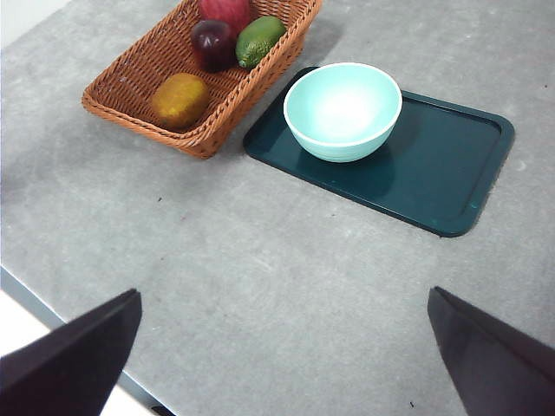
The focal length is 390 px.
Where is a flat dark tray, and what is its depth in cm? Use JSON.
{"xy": [452, 165], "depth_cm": 40.4}
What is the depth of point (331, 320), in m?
0.34
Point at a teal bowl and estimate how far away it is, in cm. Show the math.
Pixel: (342, 110)
Edge pixels: (294, 138), (395, 81)
Size in pixels = √((395 - 294)² + (138 - 81)²) = 116 px
Physical size ≈ 12.2 cm
Depth = focal length · physical size / size in pixels = 390 · 12.2 / 116 = 41.0 cm
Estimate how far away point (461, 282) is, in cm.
34.1
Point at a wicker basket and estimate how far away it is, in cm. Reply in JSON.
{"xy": [139, 61], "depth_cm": 51.0}
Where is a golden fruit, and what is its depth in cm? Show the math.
Pixel: (179, 100)
Edge pixels: (162, 83), (198, 119)
Size in pixels = √((198 - 162)² + (119 - 83)²) = 51 px
Physical size ≈ 5.8 cm
Depth = focal length · physical size / size in pixels = 390 · 5.8 / 51 = 44.4 cm
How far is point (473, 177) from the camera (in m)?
0.39
